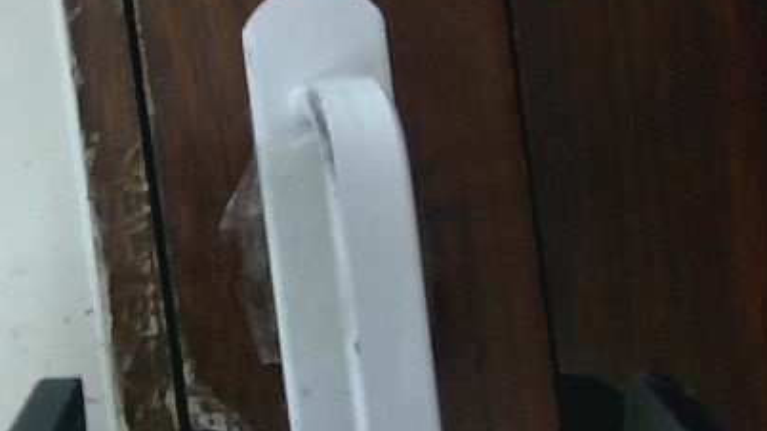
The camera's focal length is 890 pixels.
[request] Which direction along the image's vertical axis must the gripper shift to point at the long white bar handle at pixel <340, 275>?
[reply] up
